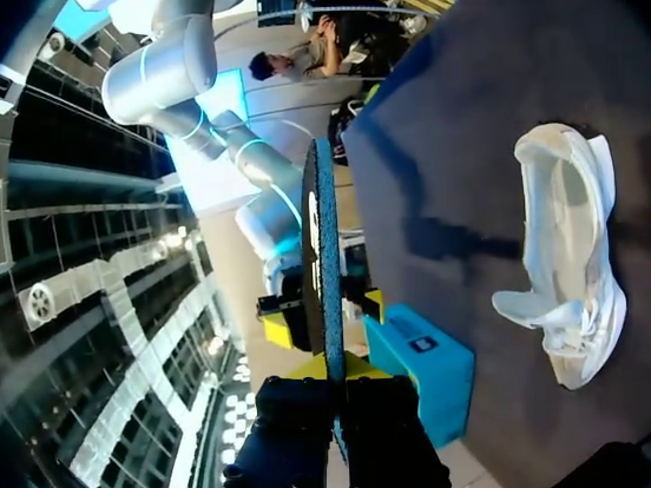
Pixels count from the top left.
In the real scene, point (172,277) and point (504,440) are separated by 6.6 metres, point to point.
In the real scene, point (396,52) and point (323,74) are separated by 0.6 metres, point to point.
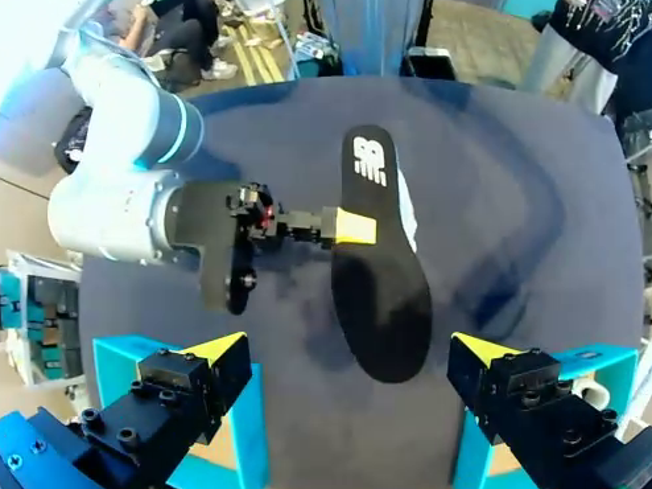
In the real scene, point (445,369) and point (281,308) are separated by 0.3 metres, point to point.
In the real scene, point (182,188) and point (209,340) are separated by 0.4 metres, point to point.
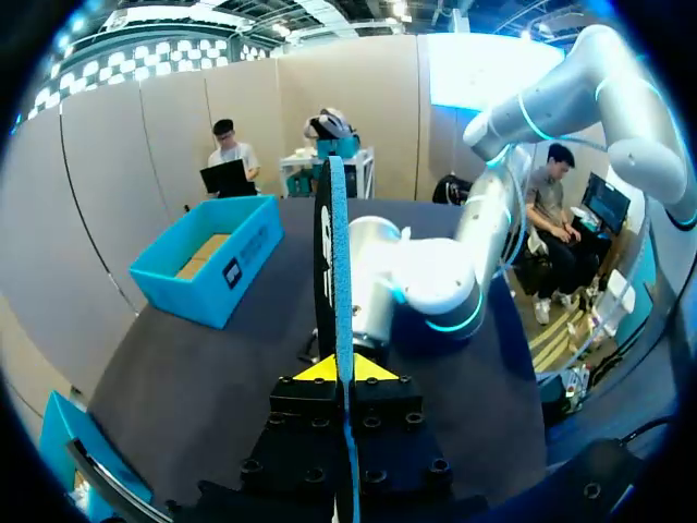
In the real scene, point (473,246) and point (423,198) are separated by 2.0 metres, point to point.
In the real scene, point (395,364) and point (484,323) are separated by 0.2 metres, point to point.
